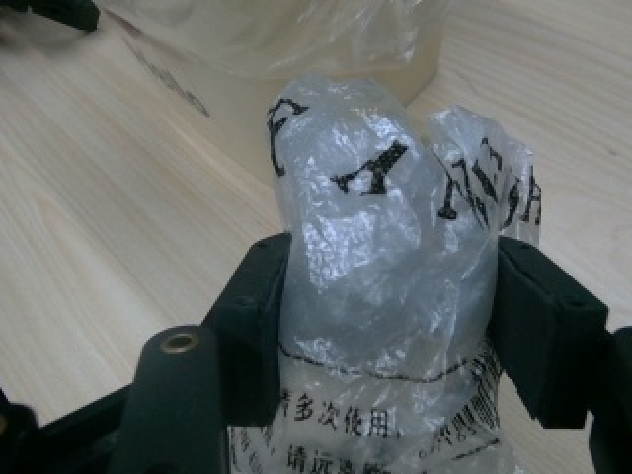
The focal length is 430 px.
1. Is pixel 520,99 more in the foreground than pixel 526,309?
No.
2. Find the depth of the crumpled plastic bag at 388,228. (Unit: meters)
0.083 m.
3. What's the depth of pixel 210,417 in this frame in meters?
0.053 m.
